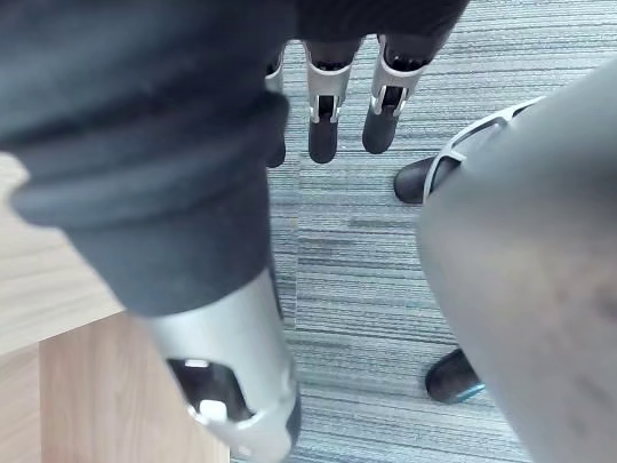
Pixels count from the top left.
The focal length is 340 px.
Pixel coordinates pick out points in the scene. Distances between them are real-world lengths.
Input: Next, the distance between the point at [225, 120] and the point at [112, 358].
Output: 69 centimeters
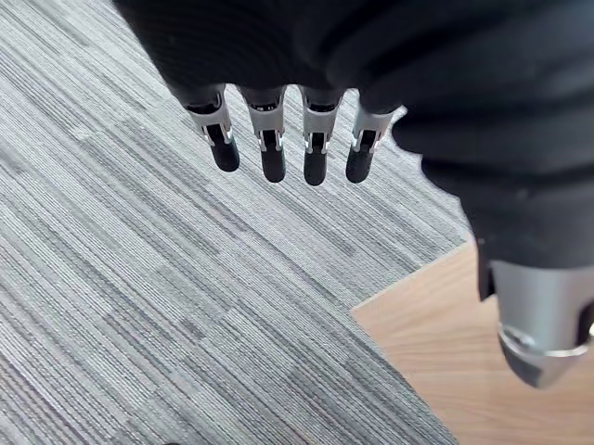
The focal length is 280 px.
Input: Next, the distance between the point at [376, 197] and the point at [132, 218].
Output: 57 centimeters
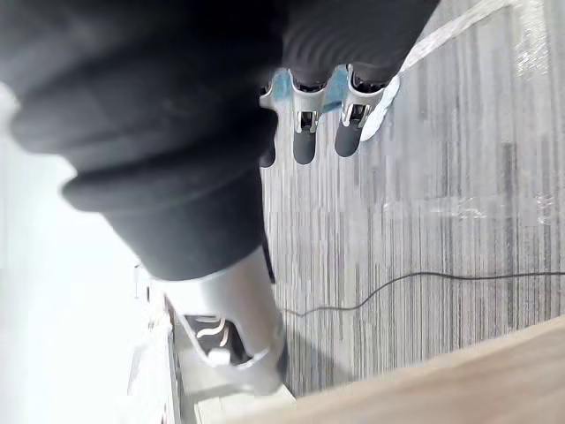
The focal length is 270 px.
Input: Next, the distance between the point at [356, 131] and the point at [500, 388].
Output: 18 centimeters
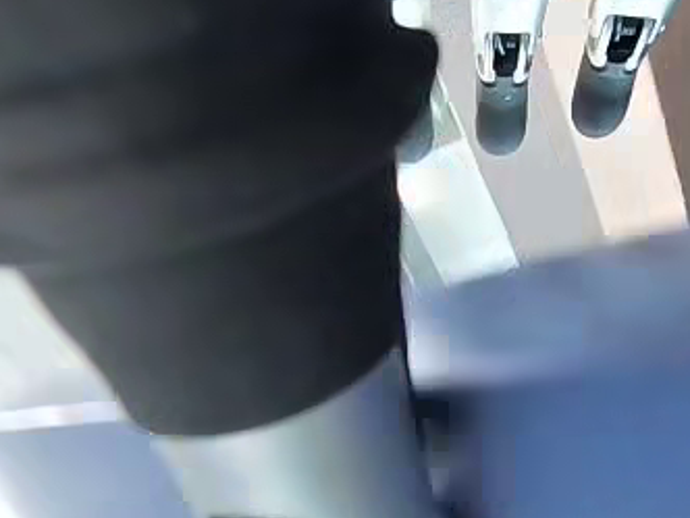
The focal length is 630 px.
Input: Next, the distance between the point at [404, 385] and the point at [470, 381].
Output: 2 centimeters
